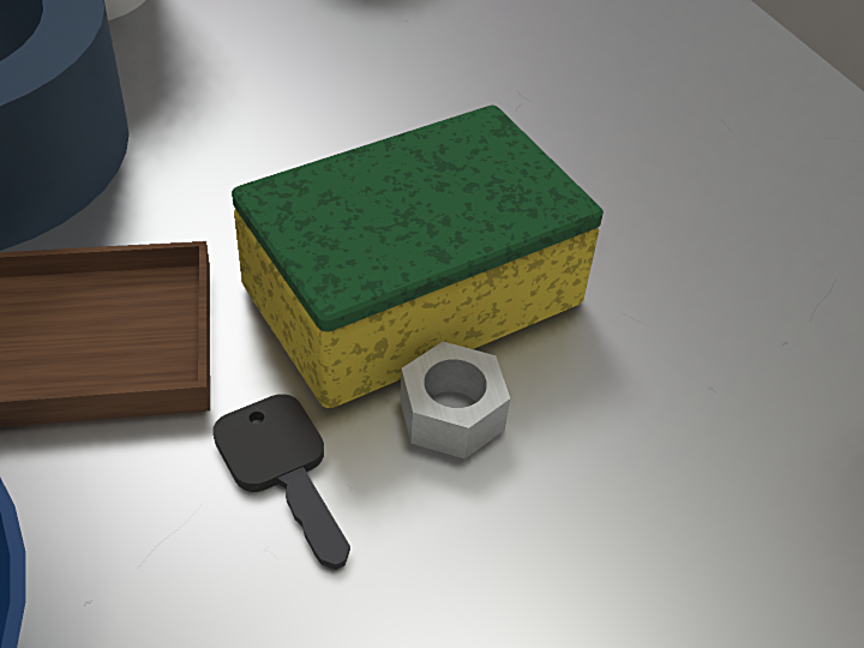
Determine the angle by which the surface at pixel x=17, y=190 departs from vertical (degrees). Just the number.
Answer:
0
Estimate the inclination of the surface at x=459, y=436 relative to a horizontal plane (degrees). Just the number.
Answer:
90
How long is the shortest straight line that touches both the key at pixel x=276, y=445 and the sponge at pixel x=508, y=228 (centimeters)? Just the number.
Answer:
0.5
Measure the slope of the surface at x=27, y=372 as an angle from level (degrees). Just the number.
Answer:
0
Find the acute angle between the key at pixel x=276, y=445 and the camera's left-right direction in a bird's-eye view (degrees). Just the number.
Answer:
60
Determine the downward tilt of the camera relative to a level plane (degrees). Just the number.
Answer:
47
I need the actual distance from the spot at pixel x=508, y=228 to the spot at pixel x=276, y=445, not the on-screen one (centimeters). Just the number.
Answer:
8.3
